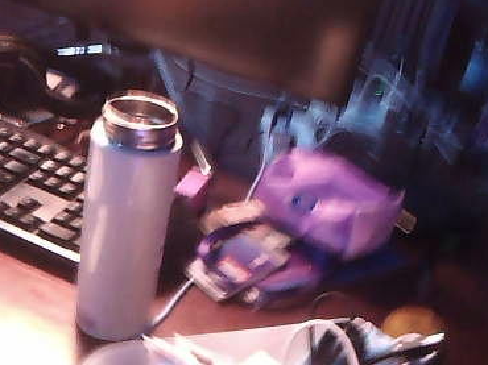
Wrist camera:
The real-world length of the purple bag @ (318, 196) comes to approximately 15.0 centimeters.
